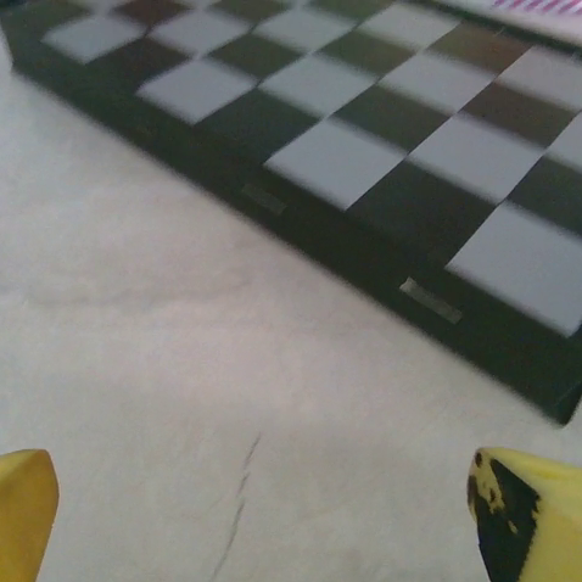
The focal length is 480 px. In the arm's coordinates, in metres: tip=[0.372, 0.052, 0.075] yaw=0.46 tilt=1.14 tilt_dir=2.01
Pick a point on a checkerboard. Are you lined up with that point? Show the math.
Checkerboard: at (382, 146)
Spot straight below the gripper: (258, 545)
Error right in the image ~ 0.051 m
Error up in the image ~ 0.137 m
Image right, in the arm's axes = (cos(yaw), sin(yaw)) = (cos(0.46), sin(0.46)) = (0.896, 0.444)
Image up, in the arm's axes = (-sin(yaw), cos(yaw)) = (-0.444, 0.896)
Move = error right * image right + error up * image up = 0.051 * (0.896, 0.444) + 0.137 * (-0.444, 0.896) = (-0.015, 0.145) m
New position = tip + move = (0.372, 0.052) + (-0.015, 0.145) = (0.357, 0.197) m
Distance to move = sqrt((-0.015)**2 + 0.145**2) = 0.146 m
Lined up (within 0.02 m)? 0.146 >= 0.02, so no
